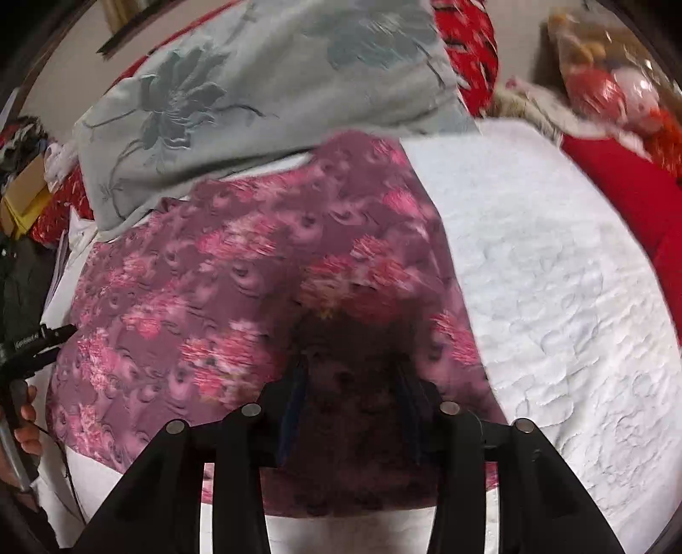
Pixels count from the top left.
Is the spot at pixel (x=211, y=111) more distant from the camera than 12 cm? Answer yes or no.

Yes.

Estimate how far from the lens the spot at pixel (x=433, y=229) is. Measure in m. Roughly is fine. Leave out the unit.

0.16

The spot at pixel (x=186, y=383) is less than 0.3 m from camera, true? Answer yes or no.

Yes.

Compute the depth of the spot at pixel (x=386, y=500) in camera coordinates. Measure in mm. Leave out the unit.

89

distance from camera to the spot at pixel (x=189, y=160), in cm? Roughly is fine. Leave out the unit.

27

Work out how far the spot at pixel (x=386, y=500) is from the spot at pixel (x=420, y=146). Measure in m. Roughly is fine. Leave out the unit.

0.31

